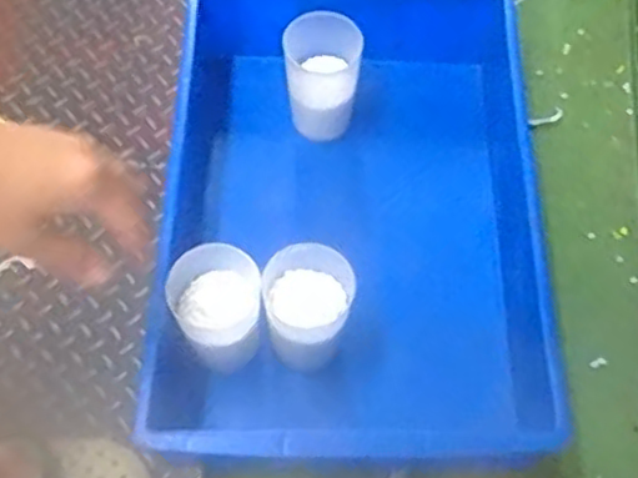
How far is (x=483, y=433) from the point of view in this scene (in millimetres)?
524

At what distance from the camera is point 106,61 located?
1298mm

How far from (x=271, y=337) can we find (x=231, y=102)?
228 mm

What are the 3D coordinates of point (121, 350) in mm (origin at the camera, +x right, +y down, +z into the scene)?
(-260, 147, 1097)

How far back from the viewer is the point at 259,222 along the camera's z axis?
0.695 m

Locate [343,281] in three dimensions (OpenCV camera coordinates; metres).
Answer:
(0.017, 0.029, 0.570)

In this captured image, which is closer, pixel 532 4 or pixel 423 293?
pixel 423 293

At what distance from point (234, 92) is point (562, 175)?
0.997ft

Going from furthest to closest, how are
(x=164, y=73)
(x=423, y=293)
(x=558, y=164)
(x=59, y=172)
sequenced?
1. (x=164, y=73)
2. (x=558, y=164)
3. (x=423, y=293)
4. (x=59, y=172)

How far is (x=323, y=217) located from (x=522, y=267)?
7.09 inches

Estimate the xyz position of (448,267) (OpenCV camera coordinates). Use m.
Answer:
(0.104, 0.023, 0.656)

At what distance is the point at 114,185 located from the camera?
43.5cm

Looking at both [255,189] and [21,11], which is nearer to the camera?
[255,189]

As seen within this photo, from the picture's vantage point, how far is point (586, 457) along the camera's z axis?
2.029 ft

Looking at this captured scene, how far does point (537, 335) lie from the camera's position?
559 millimetres

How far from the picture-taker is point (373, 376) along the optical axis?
1.990 ft

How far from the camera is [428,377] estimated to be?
1.938ft

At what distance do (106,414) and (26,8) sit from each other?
2.356ft

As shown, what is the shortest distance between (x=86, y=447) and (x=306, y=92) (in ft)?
1.903

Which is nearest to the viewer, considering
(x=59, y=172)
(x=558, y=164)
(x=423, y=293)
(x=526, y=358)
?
(x=59, y=172)

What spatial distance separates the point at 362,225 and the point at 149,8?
809 mm

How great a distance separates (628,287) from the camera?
66.7cm

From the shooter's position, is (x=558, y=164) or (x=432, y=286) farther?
(x=558, y=164)
